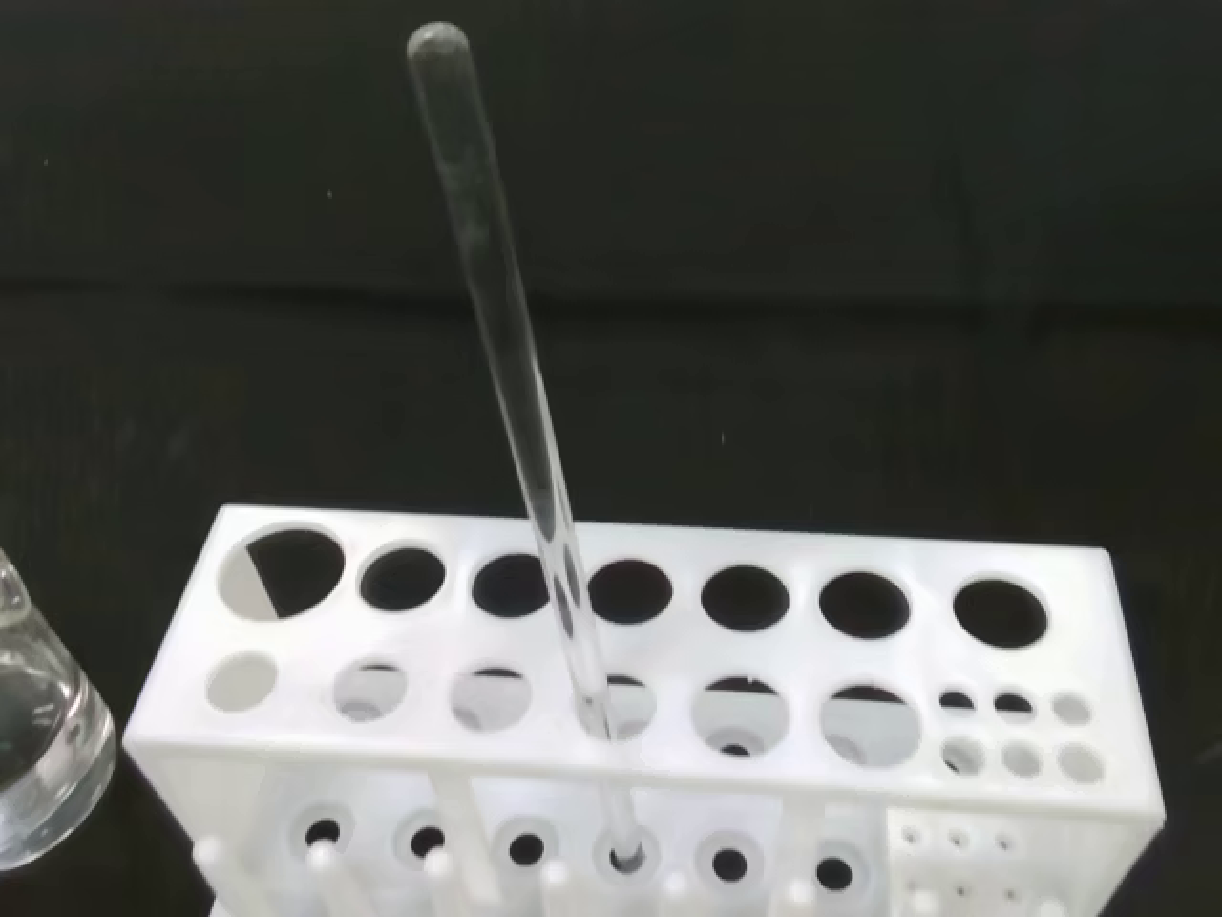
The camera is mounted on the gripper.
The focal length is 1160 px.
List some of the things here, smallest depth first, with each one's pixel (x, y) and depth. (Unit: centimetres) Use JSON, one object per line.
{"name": "glass stirring rod", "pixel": [438, 54], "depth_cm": 14.3}
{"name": "white test tube rack", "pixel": [340, 713], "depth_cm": 26.6}
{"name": "clear glass beaker", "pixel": [58, 742], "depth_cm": 32.6}

